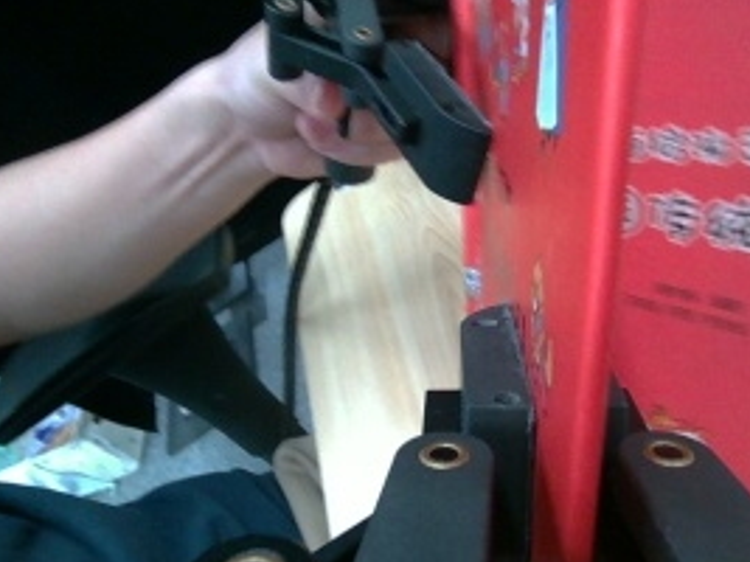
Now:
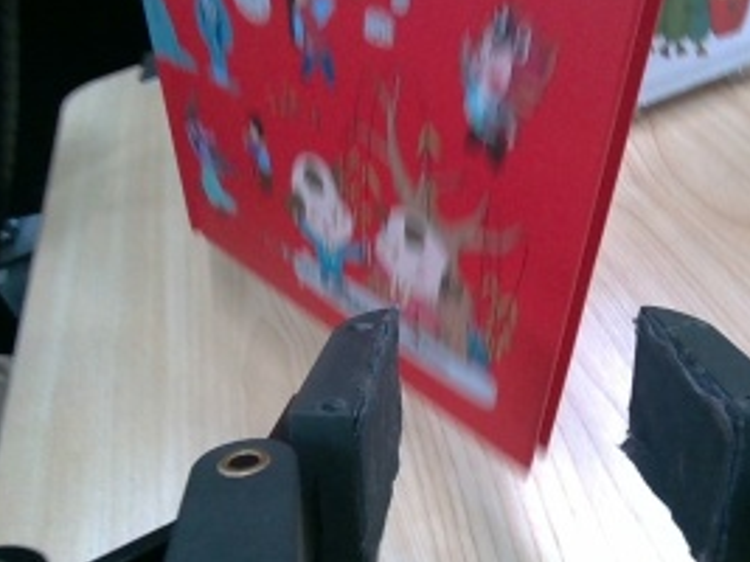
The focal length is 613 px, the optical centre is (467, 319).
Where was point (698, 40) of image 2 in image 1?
out of view
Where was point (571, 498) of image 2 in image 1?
out of view
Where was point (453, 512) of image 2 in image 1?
out of view
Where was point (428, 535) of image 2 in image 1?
out of view
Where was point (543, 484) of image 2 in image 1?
out of view
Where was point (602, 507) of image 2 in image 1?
out of view
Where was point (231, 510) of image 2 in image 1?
on the gripper
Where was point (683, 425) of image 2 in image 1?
on the gripper
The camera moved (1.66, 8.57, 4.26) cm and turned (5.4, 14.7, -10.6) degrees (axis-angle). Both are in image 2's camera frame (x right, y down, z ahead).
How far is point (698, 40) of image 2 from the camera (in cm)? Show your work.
Same point in image 1: out of view, so can't triangulate
Depth by eye ≈ 31.3 cm
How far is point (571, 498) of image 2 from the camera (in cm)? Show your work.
Same point in image 1: out of view, so can't triangulate
Depth by eye ≈ 21.0 cm
